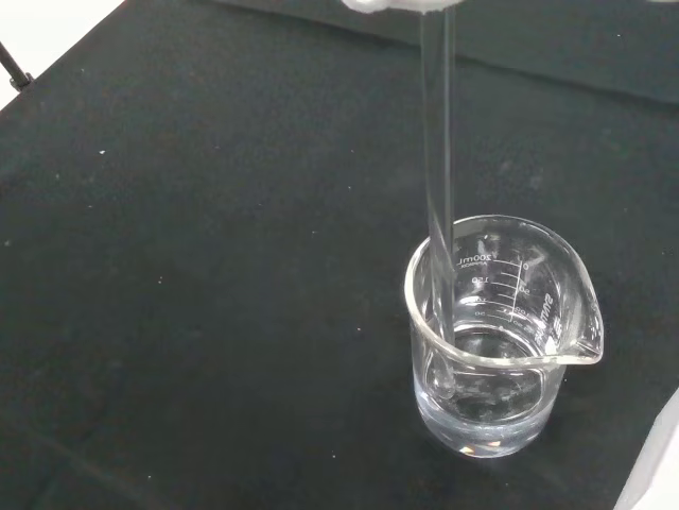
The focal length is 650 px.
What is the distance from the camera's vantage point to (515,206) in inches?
15.04

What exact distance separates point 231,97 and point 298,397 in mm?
240

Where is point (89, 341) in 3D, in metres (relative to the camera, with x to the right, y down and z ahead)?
(-0.138, 0.047, 0.358)

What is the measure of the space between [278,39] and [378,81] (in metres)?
0.094

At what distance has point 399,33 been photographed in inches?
19.24

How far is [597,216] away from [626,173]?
0.126 feet

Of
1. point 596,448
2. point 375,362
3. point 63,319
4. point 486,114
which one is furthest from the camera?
point 486,114

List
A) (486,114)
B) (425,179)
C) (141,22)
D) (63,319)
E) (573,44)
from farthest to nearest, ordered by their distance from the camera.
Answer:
1. (141,22)
2. (573,44)
3. (486,114)
4. (425,179)
5. (63,319)

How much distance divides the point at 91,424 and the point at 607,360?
0.258 m

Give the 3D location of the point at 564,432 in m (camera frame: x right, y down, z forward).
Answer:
(0.103, 0.082, 0.302)

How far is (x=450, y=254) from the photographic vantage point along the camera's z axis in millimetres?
266

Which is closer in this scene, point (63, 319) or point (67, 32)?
point (63, 319)

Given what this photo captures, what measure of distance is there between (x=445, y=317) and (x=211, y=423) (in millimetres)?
127

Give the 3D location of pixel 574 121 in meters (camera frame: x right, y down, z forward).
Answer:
(0.148, -0.086, 0.417)

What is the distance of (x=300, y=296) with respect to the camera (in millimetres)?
360

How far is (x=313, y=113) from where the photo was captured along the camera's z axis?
1.468ft

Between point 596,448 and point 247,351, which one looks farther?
point 247,351

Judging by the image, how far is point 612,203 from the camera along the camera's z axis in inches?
14.81

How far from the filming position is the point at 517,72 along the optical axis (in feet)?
1.475

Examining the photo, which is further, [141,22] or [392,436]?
[141,22]

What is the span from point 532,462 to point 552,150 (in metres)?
0.198

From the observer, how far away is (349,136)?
43.0 cm

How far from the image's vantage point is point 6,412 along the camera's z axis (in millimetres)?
338
